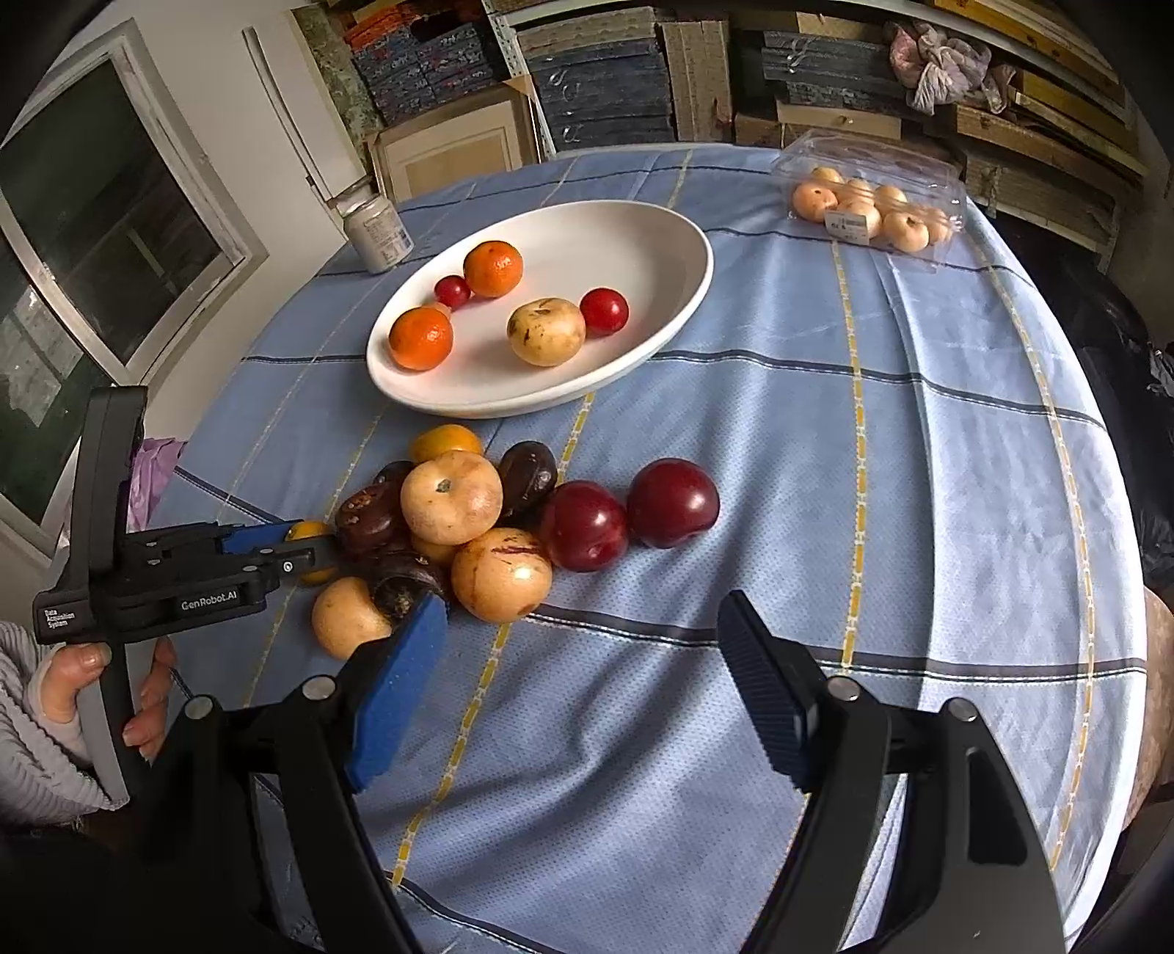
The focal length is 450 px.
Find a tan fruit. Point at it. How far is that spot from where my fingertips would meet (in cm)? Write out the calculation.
Where the fingertips would meet: at (583, 607), depth ≈ 12.9 cm
Tan fruit: at (450, 498), depth ≈ 18.1 cm
Ahead = object depth − fingertip depth = 18.1 − 12.9 = 5.2 cm
Right of the fingertips ≈ -5.5 cm
Down from the fingertips ≈ -3.0 cm
Distance = √(ahead² + right² + down²) = √(5.2² + (-5.5)² + (-3.0)²) = 8.1 cm
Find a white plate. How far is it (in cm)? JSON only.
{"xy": [642, 249], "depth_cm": 31.8}
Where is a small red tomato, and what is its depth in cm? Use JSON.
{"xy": [605, 310], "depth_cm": 25.5}
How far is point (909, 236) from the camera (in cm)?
25.4
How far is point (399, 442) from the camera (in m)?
0.284
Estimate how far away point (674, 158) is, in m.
0.439
